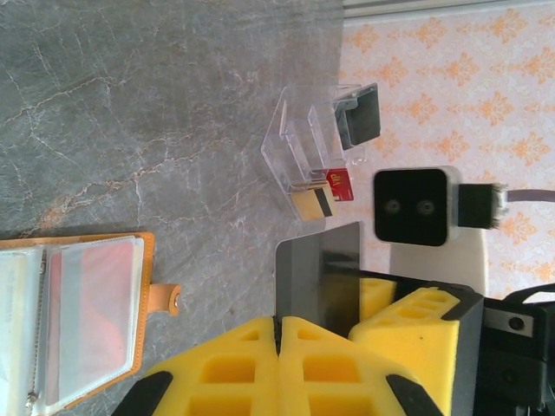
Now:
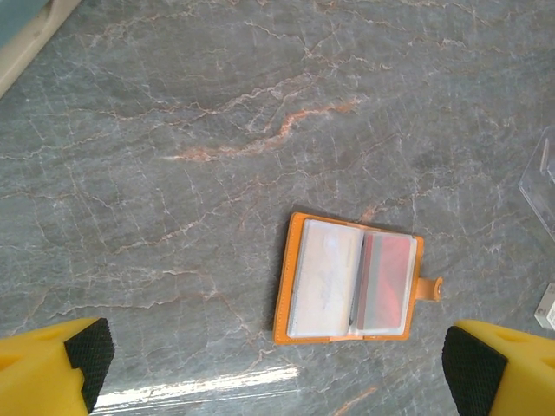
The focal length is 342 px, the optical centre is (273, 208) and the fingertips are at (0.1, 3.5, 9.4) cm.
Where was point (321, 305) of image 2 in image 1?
out of view
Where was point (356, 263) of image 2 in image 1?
[32, 307]
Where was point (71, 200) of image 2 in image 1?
out of view
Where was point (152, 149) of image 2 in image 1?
out of view
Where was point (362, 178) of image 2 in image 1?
[32, 155]
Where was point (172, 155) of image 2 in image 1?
out of view
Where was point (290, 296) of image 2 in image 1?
out of view
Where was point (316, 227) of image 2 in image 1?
out of view
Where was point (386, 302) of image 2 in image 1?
[99, 340]
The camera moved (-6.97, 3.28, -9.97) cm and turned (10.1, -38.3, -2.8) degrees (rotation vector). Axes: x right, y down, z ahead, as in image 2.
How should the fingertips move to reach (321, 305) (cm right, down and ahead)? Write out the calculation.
Same point in image 1: out of view, so can't triangulate
Depth by eye ≈ 27.9 cm
Right of the camera = (x - centre x) * depth / focal length = (321 - 273) * 27.9 / 342 = 3.9 cm
Down from the camera = (y - centre y) * depth / focal length = (305 - 208) * 27.9 / 342 = 7.9 cm
Offset = (right, down, depth) - fingertips = (3.9, 7.9, 27.9) - (0.1, 3.5, 9.4) = (3.8, 4.4, 18.5) cm
If I closed now, would that point be between the fingertips? no
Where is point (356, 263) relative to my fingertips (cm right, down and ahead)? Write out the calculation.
Same point in image 1: (32, 307)
Lens distortion: small
Corrected for the turn = (32, 307) rotated by (-10.1, 38.3, 2.8) degrees = (282, 346)
Shift in y = 346 - 263 = 83 px
Pixels from centre = 346 - 208 = 138 px
Depth = (focal length * move down - pixels from centre * move ahead) / shift = (342 * 3.28 - 138 * (-9.97)) / 83 = (1121.76 - (-1375.86)) / 83 = 2497.62 / 83 = 30.1 cm
Right of the camera = (x - centre x) * depth / focal length = (356 - 273) * 30.1 / 342 = 7.3 cm
Down from the camera = (y - centre y) * depth / focal length = (263 - 208) * 30.1 / 342 = 4.8 cm
Offset = (right, down, depth) - fingertips = (7.3, 4.8, 30.1) - (0.1, 3.5, 9.4) = (7.2, 1.3, 20.7) cm
If I closed now, would that point be between the fingertips? no
